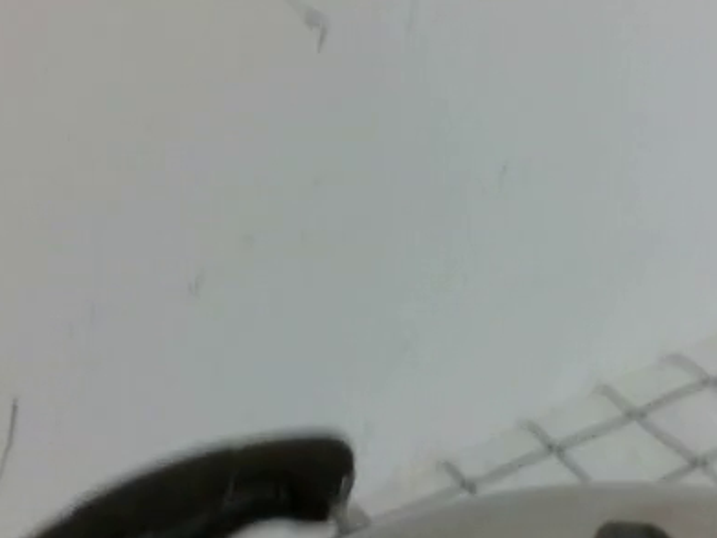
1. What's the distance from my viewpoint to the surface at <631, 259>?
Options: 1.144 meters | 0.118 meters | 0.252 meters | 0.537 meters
0.537 meters
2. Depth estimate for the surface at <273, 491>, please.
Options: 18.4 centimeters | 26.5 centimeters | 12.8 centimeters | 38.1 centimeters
26.5 centimeters
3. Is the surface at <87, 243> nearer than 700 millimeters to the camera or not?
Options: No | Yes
Yes
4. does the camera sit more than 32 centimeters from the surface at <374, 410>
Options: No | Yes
Yes
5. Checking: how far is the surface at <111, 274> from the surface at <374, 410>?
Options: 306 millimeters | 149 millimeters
149 millimeters
